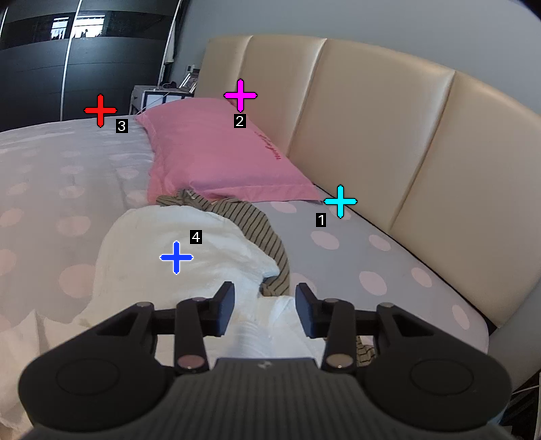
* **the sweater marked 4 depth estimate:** 306 millimetres.
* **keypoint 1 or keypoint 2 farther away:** Keypoint 2.
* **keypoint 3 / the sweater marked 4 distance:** 2180 millimetres.
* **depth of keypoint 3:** 1685 millimetres.
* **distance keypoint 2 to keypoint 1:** 709 millimetres.
